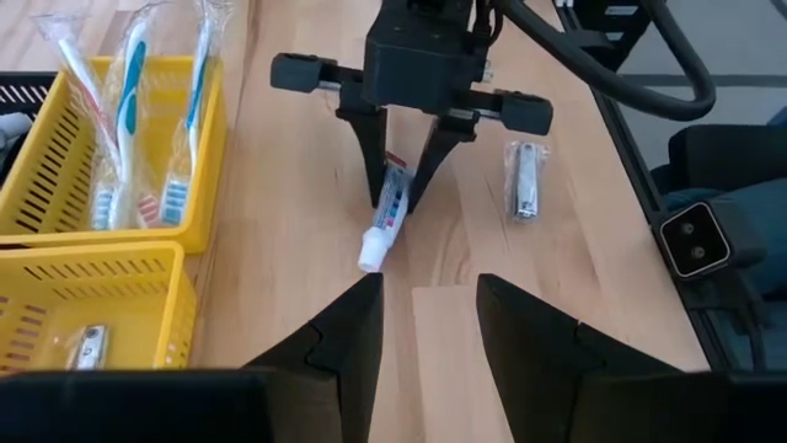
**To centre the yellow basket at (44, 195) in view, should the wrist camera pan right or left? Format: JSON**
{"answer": "left"}

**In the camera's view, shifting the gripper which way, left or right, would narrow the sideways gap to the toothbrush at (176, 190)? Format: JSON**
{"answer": "left"}

